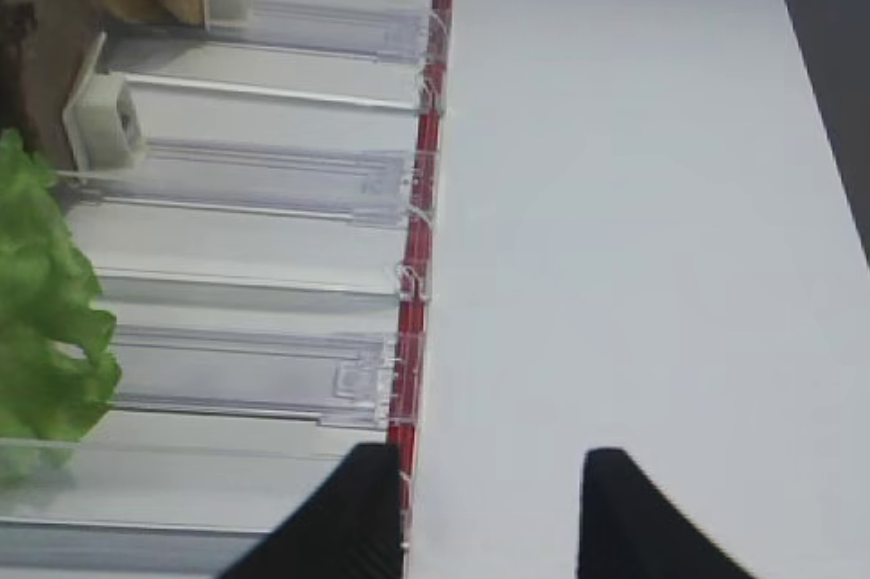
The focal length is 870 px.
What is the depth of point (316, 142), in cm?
42.2
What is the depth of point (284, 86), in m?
0.441
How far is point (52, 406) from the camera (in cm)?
28.8
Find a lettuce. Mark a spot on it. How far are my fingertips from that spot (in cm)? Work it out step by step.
Where the fingertips would meet: at (498, 489), depth: about 12.2 cm
Lettuce: at (20, 364), depth: about 28.2 cm
Ahead = object depth - fingertip depth = 28.2 - 12.2 = 16.0 cm
Right of the fingertips: about -15.3 cm
Down from the fingertips: about -0.8 cm
Distance = sqrt(ahead^2 + right^2 + down^2) = sqrt(16.0^2 + (-15.3)^2 + (-0.8)^2) = 22.2 cm
